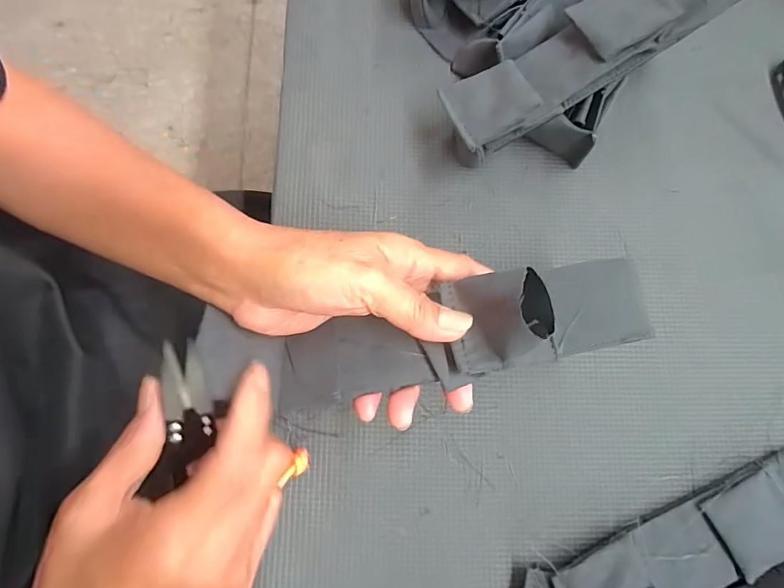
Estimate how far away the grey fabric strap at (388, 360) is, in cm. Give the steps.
Endpoints: (195, 366), (645, 305)
Real size ~ 21.5 cm
Size in the image = sqrt((645 - 195)**2 + (366 - 305)**2) = 454 px
Focal length ~ 470 px
Depth = focal length * real size / size in the image = 470 * 21.5 / 454 = 22.3 cm
